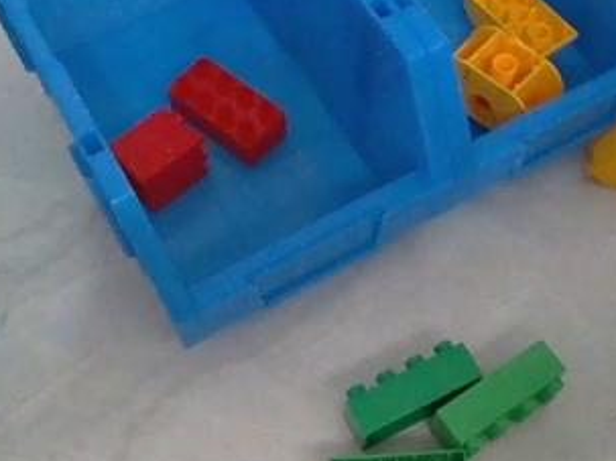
### If the picture were mirrored horizontally, on which side of the green lego at [525, 384] would the red lego at [208, 96] show up, right or left?
Right.

### If x were measured rightward from the left edge, which of the green lego at [525, 384] and the image centre would have the higher x, the object or the centre?
The object.

